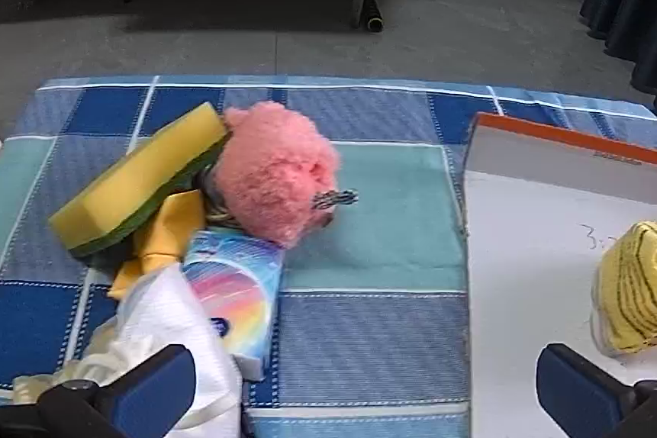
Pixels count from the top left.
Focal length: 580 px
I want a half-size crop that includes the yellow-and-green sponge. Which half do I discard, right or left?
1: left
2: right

2

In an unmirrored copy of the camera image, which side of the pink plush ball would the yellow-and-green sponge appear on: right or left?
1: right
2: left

2

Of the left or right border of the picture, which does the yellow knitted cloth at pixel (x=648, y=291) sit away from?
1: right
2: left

2

